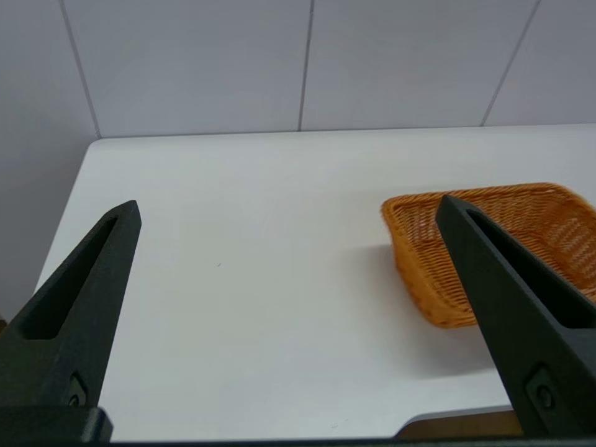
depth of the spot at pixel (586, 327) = 3 in
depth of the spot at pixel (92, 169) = 26 in
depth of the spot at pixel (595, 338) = 3 in
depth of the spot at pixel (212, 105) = 29 in
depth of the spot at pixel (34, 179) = 31 in
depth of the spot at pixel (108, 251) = 4 in
